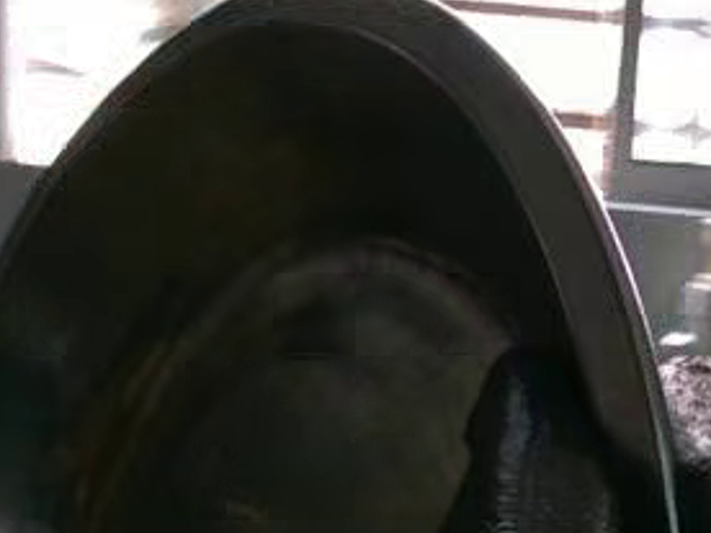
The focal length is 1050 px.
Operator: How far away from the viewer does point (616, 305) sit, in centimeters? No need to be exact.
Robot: Roughly 8 centimeters.
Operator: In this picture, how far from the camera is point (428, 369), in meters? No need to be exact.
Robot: Roughly 0.15 meters.
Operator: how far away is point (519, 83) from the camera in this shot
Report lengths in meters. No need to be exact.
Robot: Roughly 0.10 meters.
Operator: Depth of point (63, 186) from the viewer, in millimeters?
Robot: Roughly 175 millimeters.
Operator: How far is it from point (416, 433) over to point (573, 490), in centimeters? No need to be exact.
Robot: Roughly 8 centimeters.
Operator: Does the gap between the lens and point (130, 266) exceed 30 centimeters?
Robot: No.
